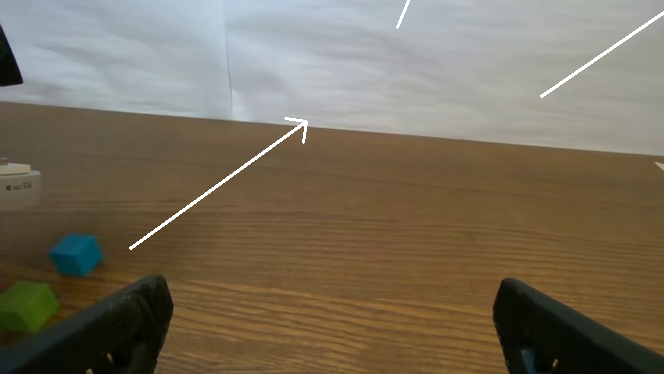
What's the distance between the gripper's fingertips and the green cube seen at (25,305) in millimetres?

281 mm

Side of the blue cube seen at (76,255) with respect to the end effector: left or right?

Left

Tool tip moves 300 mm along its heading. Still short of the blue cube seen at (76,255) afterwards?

No

